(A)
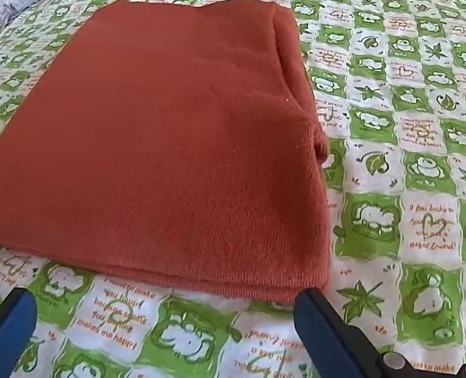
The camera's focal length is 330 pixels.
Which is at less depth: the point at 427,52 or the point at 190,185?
point at 190,185
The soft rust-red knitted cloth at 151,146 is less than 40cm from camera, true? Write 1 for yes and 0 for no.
1
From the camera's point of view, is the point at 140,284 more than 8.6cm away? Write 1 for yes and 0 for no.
1
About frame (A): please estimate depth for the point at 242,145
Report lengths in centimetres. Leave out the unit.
18.2
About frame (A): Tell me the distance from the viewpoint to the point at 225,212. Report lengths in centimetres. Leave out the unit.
16.1
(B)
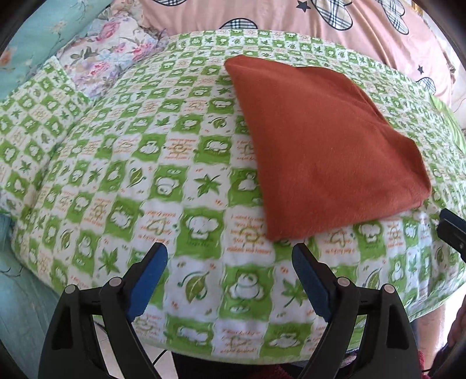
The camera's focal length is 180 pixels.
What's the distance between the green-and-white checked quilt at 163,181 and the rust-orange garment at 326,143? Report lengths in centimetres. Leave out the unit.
16.4
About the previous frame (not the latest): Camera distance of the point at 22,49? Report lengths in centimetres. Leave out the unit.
39.1
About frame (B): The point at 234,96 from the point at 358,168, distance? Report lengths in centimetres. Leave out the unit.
20.6
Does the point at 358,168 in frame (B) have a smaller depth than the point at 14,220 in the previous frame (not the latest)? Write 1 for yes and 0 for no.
1
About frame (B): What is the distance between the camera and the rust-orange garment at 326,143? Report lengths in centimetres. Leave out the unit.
14.7
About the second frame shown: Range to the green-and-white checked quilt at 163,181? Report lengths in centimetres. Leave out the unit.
17.2
